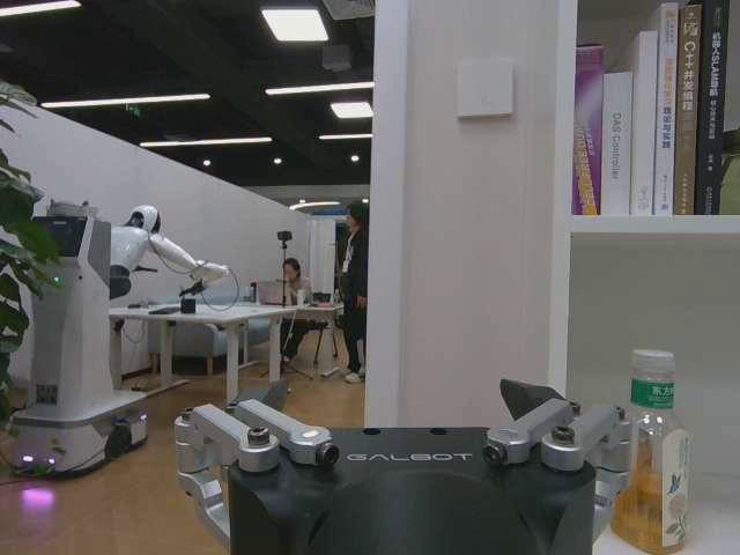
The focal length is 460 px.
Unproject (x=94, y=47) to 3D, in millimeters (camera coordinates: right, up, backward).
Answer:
(-3529, 3010, -5837)

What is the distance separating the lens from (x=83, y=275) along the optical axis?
86.78 inches

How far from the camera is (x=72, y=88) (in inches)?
253.85

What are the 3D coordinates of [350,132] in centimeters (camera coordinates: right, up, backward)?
(-29.8, 237.8, -722.0)

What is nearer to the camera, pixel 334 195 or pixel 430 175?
pixel 430 175

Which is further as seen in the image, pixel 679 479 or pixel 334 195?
pixel 334 195

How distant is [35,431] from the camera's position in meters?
2.142

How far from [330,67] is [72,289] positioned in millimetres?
4395

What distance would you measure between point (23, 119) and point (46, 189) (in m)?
0.481

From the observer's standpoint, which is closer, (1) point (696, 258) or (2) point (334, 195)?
(1) point (696, 258)

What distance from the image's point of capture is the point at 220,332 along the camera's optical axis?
4.188 metres

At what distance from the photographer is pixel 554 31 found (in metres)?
0.497

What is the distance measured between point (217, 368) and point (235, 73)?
3658mm

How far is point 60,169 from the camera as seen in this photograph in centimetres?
345.3

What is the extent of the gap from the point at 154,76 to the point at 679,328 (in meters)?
7.229

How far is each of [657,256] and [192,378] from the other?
4.219m

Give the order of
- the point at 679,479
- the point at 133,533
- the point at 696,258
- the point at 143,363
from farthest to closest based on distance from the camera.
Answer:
1. the point at 143,363
2. the point at 133,533
3. the point at 696,258
4. the point at 679,479

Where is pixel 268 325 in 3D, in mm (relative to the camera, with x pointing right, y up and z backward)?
(-1128, -479, -5107)

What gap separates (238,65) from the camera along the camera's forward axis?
579.5cm

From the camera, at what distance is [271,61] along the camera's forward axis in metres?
6.036

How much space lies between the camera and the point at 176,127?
7134 millimetres

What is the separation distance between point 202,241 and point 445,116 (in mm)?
4798

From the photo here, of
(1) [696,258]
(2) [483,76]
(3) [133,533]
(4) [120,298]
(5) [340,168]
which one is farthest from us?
(5) [340,168]
